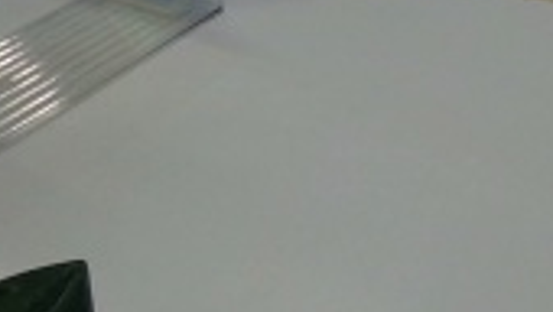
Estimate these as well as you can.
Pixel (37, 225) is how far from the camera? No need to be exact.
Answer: 12 inches
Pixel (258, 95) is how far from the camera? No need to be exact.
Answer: 14 inches
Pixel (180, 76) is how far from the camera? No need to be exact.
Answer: 15 inches
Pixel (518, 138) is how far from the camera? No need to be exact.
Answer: 12 inches
